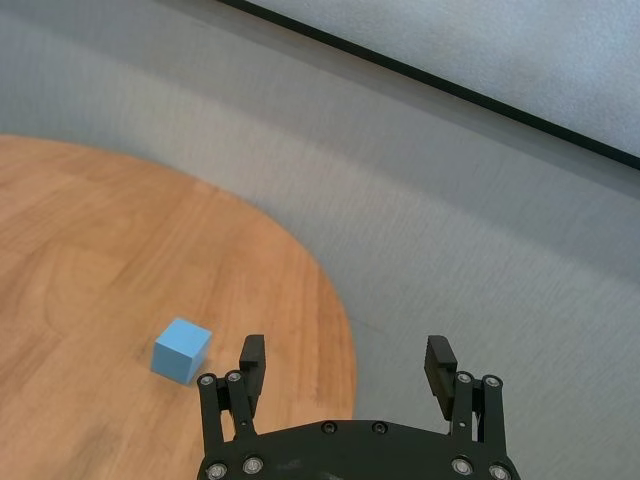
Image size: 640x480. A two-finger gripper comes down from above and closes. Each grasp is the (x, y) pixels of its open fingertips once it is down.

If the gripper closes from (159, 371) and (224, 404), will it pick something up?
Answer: No

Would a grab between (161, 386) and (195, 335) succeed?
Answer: Yes

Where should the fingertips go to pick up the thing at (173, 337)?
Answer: [[149, 345], [212, 373]]

